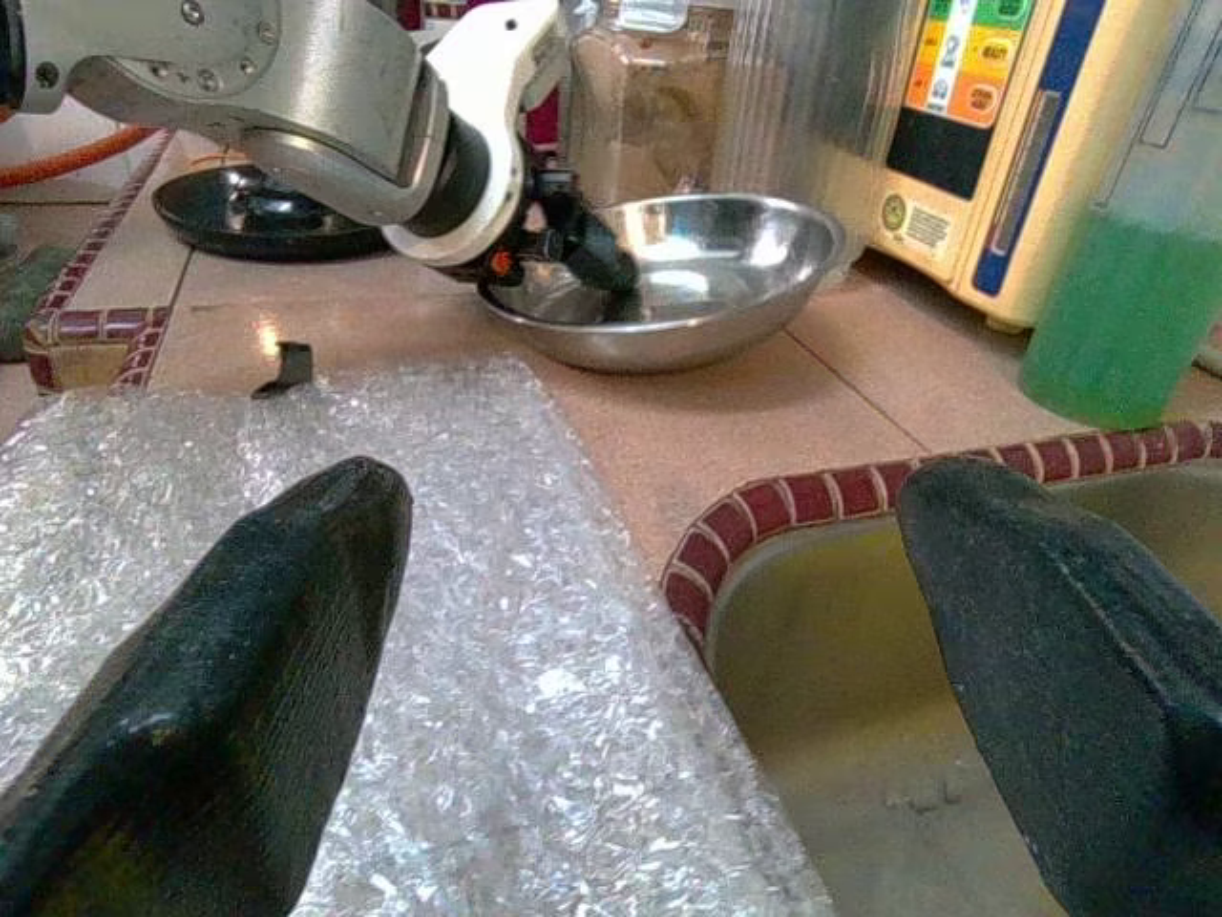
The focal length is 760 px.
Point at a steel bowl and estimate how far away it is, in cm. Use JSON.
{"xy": [732, 262], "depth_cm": 39.6}
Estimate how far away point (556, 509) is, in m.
0.221
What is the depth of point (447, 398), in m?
0.271
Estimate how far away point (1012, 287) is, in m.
0.358
